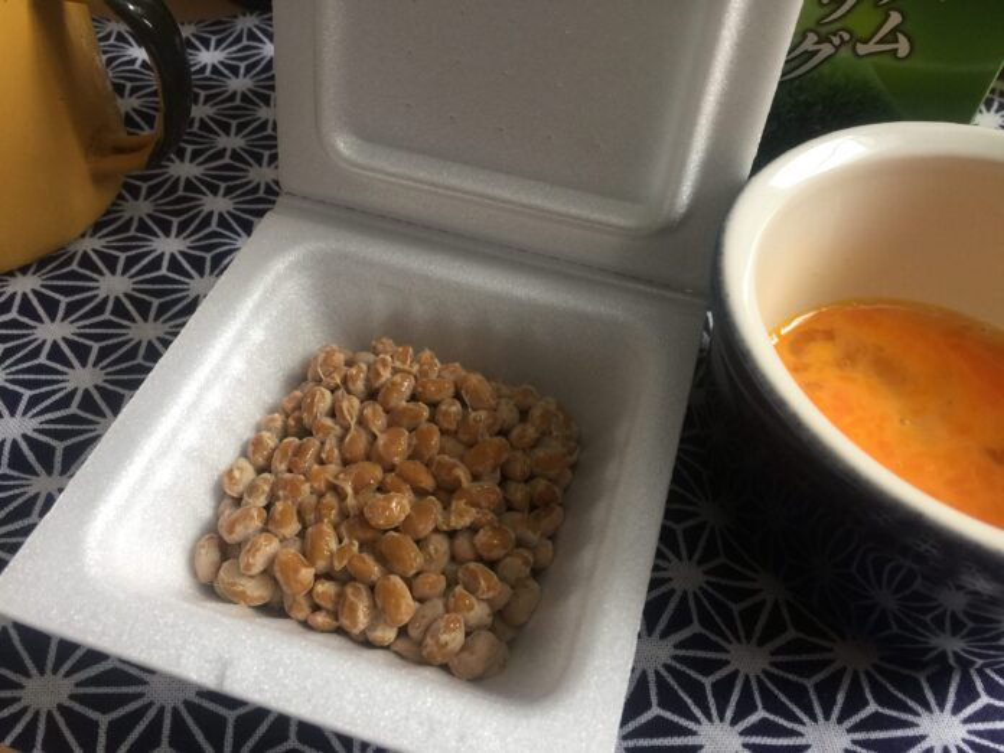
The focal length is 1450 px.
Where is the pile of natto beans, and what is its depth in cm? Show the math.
Location: (397, 505)
Edges: (195, 545), (564, 491)
Size in pixels = sqrt((564 - 195)^2 + (545 - 491)^2) = 373 px
Actual size ≈ 6.7 cm
Depth = focal length * actual size / size in pixels = 1450 * 6.7 / 373 = 26.0 cm
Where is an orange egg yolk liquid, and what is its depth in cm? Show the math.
Location: (910, 394)
Edges: (807, 313), (1003, 469)
Size in pixels = sqrt((1003 - 807)^2 + (469 - 313)^2) = 251 px
Actual size ≈ 4.7 cm
Depth = focal length * actual size / size in pixels = 1450 * 4.7 / 251 = 27.2 cm
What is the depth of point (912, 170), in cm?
27.1
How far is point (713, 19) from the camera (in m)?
0.253
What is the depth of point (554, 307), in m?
0.284
